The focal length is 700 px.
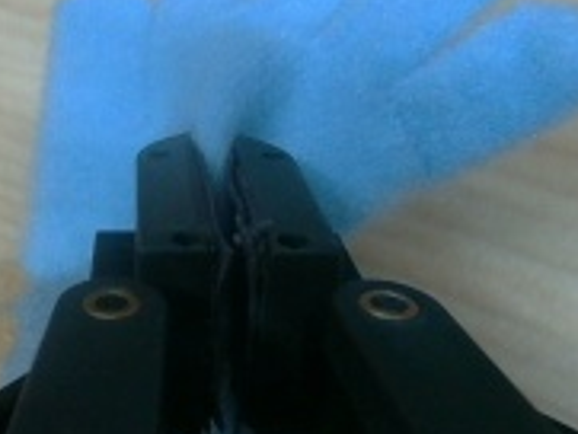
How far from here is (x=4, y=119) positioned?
15.9 centimetres

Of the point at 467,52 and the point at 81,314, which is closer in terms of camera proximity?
the point at 81,314

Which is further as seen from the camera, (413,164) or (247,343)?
(413,164)

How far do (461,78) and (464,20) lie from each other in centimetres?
1.8

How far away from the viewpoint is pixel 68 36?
0.549 ft

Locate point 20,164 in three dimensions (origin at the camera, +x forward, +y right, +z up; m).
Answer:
(0.155, -0.063, 0.012)

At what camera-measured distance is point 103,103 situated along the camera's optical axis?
0.520ft

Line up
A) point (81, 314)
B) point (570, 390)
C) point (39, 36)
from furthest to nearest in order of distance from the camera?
point (39, 36) → point (570, 390) → point (81, 314)

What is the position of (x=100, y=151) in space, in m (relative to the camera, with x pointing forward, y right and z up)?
(0.154, -0.043, 0.015)

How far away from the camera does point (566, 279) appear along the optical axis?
0.479 feet

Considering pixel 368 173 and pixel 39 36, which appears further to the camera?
pixel 39 36

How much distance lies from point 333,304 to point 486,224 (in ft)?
0.271

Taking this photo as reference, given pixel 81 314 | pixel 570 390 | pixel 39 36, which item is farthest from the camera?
pixel 39 36

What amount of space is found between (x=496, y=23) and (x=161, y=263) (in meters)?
0.112

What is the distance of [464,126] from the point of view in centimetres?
14.7

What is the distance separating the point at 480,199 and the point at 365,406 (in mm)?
94

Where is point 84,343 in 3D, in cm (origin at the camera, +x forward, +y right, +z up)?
(6.5, -1.9, -1.2)

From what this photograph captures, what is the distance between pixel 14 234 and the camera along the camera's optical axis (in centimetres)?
14.7

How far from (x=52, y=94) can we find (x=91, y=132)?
1.6 cm

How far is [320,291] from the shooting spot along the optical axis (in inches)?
3.13

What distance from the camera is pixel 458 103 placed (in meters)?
0.149

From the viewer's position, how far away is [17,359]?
13.5cm
